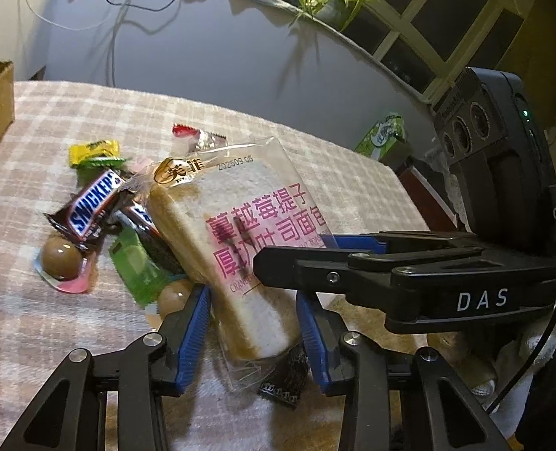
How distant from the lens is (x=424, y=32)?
1254mm

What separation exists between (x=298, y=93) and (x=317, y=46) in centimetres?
17.2

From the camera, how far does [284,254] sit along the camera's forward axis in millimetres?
110

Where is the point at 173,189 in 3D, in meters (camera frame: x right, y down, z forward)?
(-0.049, -0.017, 0.113)

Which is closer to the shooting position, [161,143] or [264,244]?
[264,244]

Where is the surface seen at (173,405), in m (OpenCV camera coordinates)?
(-0.052, 0.095, 0.102)

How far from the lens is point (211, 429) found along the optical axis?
10.3 centimetres

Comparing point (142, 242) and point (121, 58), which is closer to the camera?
point (142, 242)

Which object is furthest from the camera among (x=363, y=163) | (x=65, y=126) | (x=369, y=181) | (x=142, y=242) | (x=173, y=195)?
(x=363, y=163)

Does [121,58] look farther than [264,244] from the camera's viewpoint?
Yes

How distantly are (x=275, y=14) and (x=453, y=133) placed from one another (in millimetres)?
649

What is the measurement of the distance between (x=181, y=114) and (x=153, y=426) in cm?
30.2

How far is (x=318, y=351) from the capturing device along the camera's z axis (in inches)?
3.03

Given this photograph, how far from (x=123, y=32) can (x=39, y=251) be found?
641 millimetres

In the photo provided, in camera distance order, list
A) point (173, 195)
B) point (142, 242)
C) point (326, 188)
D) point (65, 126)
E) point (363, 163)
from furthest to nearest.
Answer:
1. point (363, 163)
2. point (326, 188)
3. point (65, 126)
4. point (142, 242)
5. point (173, 195)

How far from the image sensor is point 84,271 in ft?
0.38

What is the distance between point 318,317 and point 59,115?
0.29 meters

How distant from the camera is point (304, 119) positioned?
830 millimetres

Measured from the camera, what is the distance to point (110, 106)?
216 mm

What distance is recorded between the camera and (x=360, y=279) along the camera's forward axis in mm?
85

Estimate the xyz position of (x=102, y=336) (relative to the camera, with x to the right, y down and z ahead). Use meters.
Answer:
(-0.091, 0.060, 0.105)

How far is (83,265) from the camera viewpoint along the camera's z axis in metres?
0.12

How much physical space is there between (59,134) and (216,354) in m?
0.23
